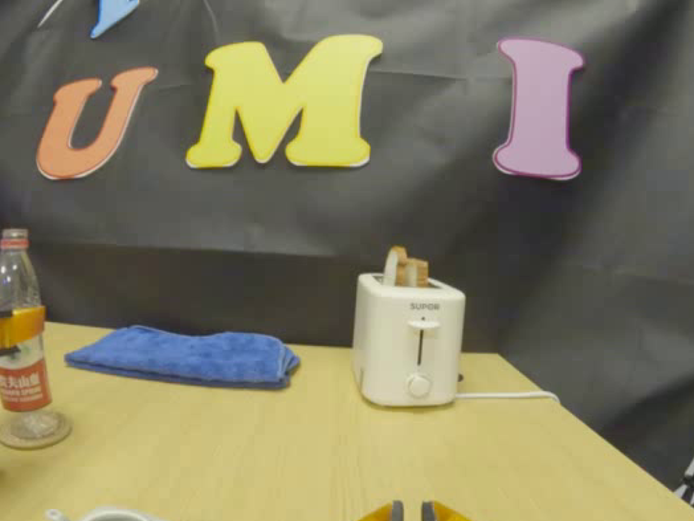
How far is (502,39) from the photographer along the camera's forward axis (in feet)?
2.379

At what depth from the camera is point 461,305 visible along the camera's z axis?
56.3 centimetres

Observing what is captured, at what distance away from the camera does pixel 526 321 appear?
2.542ft

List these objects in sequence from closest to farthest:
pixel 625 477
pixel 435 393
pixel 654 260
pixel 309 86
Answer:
1. pixel 625 477
2. pixel 435 393
3. pixel 654 260
4. pixel 309 86

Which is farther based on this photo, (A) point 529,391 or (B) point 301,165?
(B) point 301,165

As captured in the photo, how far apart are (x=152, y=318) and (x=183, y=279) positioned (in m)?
0.124

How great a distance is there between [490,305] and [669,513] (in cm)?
56.7

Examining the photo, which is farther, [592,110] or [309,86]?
[309,86]

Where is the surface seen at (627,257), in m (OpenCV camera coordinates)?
(0.501, -0.029, 0.683)

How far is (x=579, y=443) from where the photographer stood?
429 millimetres

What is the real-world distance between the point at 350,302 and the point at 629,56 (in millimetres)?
803

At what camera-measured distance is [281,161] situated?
818 mm

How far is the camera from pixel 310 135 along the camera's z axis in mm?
806

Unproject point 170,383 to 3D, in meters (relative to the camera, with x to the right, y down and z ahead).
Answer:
(-0.270, 0.193, 0.594)

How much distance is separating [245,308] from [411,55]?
645 millimetres

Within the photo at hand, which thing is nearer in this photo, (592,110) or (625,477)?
(625,477)

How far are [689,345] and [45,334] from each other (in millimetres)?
1318

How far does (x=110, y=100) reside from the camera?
32.70 inches

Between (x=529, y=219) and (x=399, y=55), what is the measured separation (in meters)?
0.439

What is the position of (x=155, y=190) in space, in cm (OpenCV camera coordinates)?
(-39.3, -18.0, 83.7)

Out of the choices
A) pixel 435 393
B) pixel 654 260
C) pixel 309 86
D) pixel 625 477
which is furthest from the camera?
pixel 309 86

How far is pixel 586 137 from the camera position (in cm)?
69.8

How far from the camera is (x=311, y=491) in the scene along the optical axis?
33.4 cm
